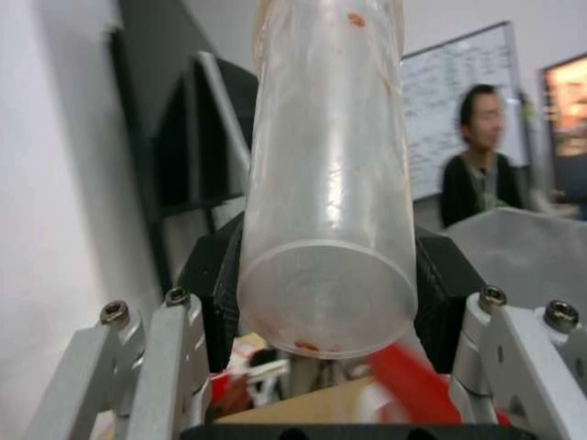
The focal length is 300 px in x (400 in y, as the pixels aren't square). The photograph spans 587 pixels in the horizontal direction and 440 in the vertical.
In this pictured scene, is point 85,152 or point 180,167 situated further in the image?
point 180,167

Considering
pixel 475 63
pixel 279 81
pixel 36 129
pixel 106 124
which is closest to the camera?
pixel 279 81

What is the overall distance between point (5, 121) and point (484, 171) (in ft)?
6.641

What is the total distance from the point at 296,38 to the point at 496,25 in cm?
306.1

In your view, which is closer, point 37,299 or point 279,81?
point 279,81

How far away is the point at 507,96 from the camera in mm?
2426

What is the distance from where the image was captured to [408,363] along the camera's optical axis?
0.638ft

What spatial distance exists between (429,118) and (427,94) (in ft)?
0.497

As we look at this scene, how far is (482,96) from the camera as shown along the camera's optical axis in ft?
5.220

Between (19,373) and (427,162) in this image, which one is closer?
(19,373)

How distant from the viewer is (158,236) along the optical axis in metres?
0.788

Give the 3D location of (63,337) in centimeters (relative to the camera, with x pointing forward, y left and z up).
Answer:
(72.8, 57.5, -21.8)

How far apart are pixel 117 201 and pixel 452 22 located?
9.010 ft

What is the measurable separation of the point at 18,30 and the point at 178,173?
0.400 meters

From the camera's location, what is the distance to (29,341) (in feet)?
2.413

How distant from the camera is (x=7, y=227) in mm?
706

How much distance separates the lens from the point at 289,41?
11.8 centimetres

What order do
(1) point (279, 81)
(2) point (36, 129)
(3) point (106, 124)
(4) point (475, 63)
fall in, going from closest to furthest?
(1) point (279, 81), (2) point (36, 129), (3) point (106, 124), (4) point (475, 63)

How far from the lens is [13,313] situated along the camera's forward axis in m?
0.730

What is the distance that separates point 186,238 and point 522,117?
2755mm

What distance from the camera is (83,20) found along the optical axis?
77.7 centimetres

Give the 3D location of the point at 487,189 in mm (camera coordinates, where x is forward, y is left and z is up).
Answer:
(1681, -1099, 131)

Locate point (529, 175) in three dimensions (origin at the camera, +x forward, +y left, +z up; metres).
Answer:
(2.476, -1.973, 0.283)
